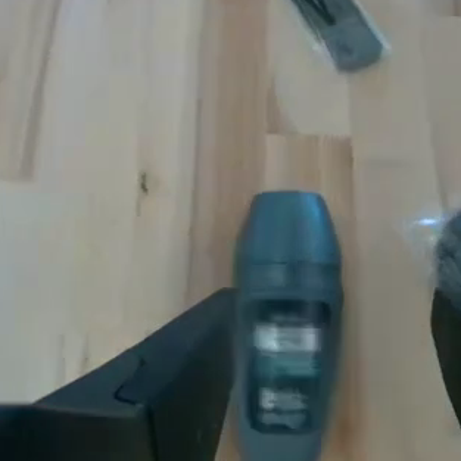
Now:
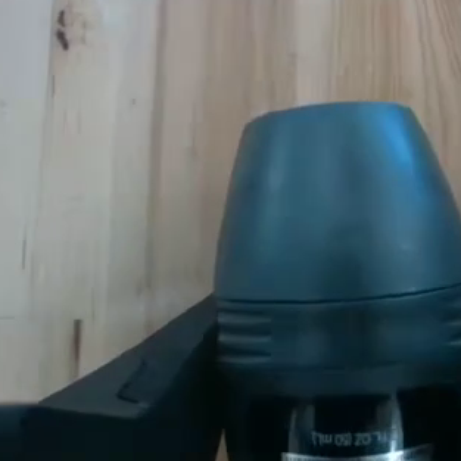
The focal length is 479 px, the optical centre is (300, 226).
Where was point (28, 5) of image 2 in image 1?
[128, 171]
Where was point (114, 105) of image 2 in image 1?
[170, 222]
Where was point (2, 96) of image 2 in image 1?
[112, 217]
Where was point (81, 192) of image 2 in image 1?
[152, 266]
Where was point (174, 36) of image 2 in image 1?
[202, 187]
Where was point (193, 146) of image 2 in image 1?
[211, 243]
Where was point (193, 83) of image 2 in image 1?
[211, 211]
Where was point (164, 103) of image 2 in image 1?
[196, 221]
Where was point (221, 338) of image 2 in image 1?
on the gripper
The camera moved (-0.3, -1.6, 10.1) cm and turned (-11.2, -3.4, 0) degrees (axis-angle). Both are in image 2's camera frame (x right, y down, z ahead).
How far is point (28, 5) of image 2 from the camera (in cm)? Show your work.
Match in image 1: (128, 171)
Lens distortion: small
With the camera's turn undone = (128, 171) rotated by (11.2, 3.4, 0) degrees = (153, 75)
Parallax in x = 153 - 28 = 125 px
Pixels from centre = 153 - 300 = -147 px
Depth = (focal length * move right - pixels from centre * move ahead) / parallax = (479 * (-0.3) - (-147) * 10.1) / 125 = (-143.7 - (-1484.7)) / 125 = 1341 / 125 = 10.7 cm
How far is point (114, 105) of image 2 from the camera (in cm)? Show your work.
Match in image 1: (170, 222)
Lens distortion: small
With the camera's turn undone = (170, 222) rotated by (11.2, 3.4, 0) degrees = (198, 128)
Parallax in x = 198 - 114 = 84 px
Pixels from centre = 198 - 300 = -102 px
Depth = (focal length * move right - pixels from centre * move ahead) / parallax = (479 * (-0.3) - (-102) * 10.1) / 84 = (-143.7 - (-1030.2)) / 84 = 886.5 / 84 = 10.6 cm
